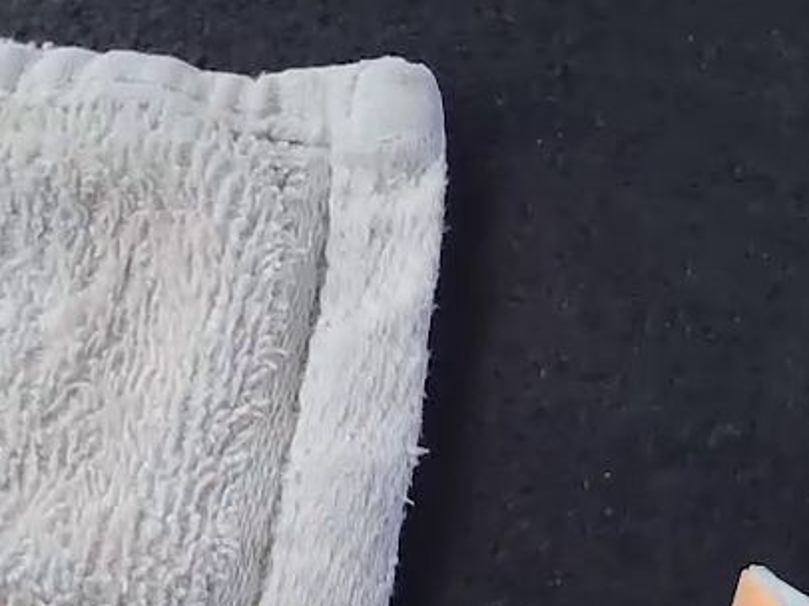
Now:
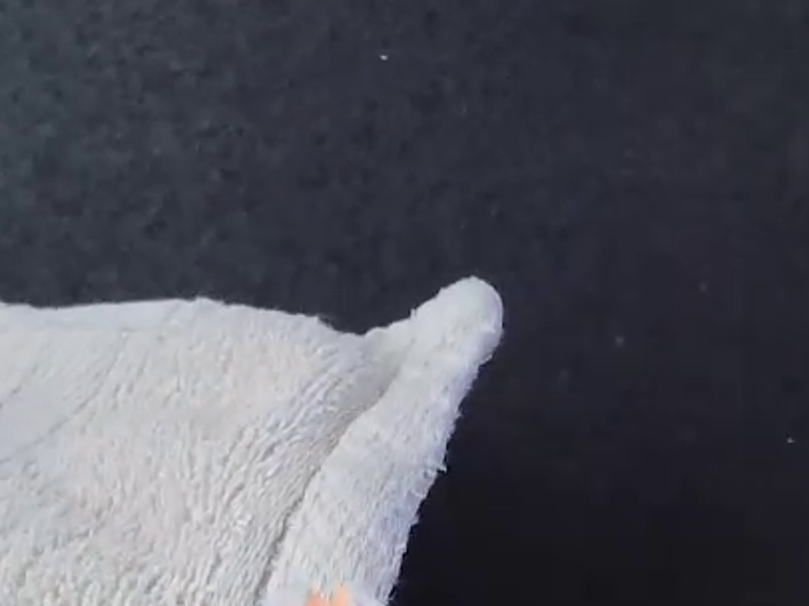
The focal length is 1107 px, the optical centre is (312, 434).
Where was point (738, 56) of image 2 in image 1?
[688, 177]
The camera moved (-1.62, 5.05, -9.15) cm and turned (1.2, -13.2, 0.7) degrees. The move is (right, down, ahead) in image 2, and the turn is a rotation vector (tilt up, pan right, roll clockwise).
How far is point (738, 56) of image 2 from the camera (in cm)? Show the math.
Match in image 1: (688, 177)
Lens distortion: too large to triangulate
Depth ≈ 20.6 cm
